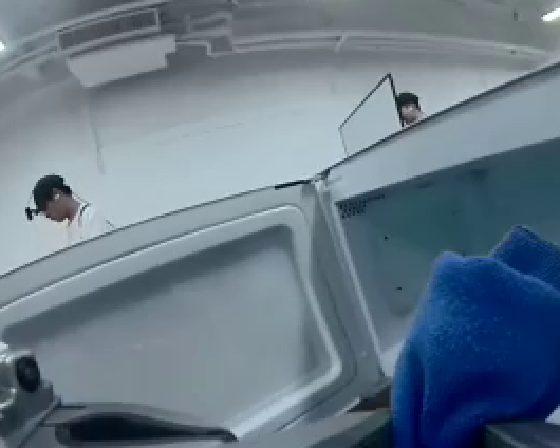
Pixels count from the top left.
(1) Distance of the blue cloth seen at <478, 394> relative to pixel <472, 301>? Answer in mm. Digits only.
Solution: 29
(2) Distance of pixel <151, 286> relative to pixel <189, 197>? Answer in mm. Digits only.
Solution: 3282
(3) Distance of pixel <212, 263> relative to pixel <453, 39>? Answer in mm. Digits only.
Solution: 4578
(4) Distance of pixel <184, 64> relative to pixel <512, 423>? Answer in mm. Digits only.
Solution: 4037
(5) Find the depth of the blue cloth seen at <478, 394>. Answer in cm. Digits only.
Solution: 7.3
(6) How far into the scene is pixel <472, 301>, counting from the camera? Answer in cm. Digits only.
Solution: 8.0
